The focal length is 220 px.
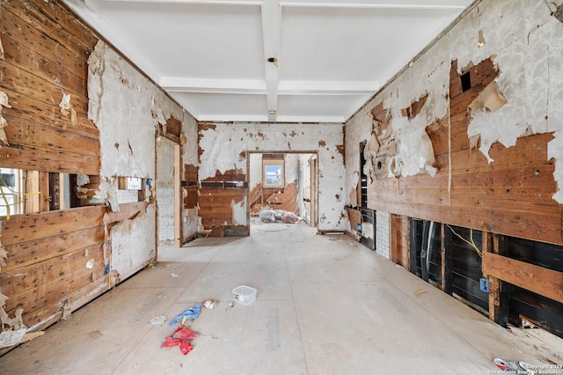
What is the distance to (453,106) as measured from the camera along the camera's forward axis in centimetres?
213

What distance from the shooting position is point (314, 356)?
4.72 feet

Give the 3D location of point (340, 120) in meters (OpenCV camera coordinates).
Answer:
(1.44, -1.63, 5.26)

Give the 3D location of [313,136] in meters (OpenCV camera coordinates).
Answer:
(0.79, -1.26, 5.32)

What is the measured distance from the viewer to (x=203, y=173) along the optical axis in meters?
5.22

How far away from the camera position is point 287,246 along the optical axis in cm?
430

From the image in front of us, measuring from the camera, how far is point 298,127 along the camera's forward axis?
5305 mm

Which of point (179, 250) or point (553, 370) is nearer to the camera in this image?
point (553, 370)

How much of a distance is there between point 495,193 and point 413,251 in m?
1.35

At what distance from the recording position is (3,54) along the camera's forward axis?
1.45 meters

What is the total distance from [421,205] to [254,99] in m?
3.29

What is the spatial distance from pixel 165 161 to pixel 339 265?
3969mm

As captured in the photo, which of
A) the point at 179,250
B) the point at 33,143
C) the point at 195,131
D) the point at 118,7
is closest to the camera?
the point at 33,143

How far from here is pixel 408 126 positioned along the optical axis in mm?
2824

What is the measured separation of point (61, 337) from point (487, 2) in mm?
4291

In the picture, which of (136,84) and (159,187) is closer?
(136,84)

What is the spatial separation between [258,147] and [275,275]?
3245 millimetres

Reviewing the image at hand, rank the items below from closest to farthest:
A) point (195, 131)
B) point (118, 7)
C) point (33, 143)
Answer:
point (33, 143) < point (118, 7) < point (195, 131)

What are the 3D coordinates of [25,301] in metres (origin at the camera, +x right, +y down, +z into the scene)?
(-1.86, 0.83, 1.57)

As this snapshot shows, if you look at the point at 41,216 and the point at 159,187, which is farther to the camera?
the point at 159,187

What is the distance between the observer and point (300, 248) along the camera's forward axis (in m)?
4.09

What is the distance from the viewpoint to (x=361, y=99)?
415cm

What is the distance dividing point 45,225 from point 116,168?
3.01 feet
